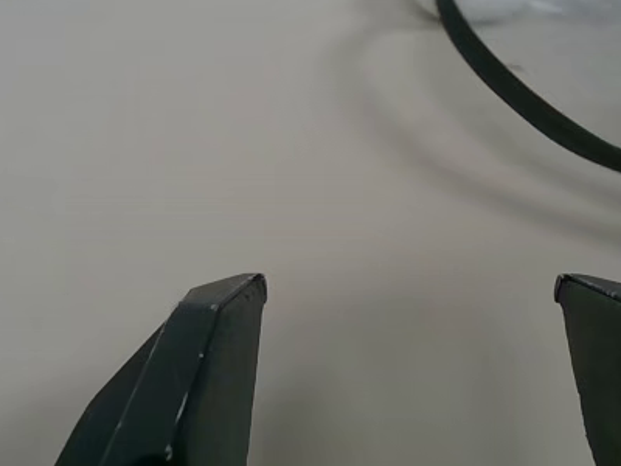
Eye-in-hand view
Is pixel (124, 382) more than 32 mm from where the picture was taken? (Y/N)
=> Y
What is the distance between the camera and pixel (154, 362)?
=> 71 mm
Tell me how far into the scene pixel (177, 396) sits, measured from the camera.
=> 66 mm
